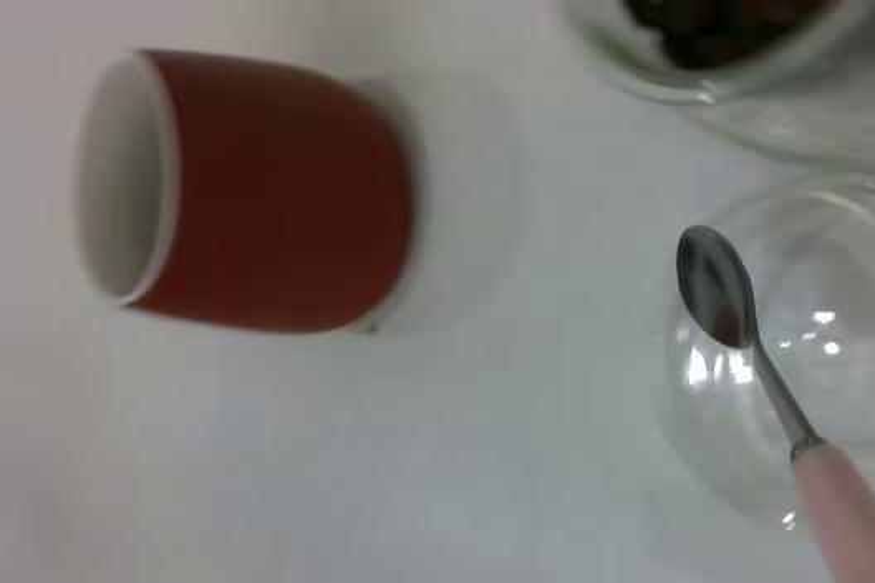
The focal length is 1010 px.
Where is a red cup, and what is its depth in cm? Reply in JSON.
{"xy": [244, 189], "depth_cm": 30.2}
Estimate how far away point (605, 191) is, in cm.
29.0
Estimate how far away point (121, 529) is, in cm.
54.1
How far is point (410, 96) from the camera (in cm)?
35.0
